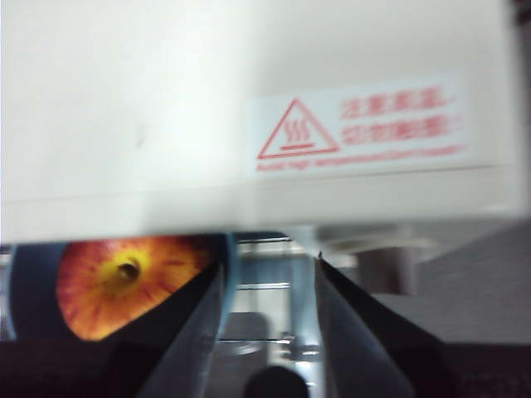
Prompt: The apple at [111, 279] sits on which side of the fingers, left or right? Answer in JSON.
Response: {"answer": "left"}

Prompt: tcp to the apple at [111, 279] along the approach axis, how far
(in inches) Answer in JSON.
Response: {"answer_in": 1}

